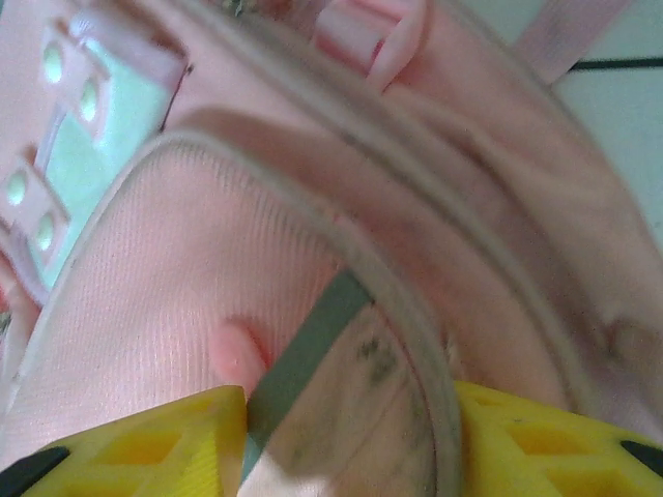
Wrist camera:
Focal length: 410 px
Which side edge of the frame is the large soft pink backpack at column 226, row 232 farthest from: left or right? right
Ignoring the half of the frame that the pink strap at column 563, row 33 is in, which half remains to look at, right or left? left
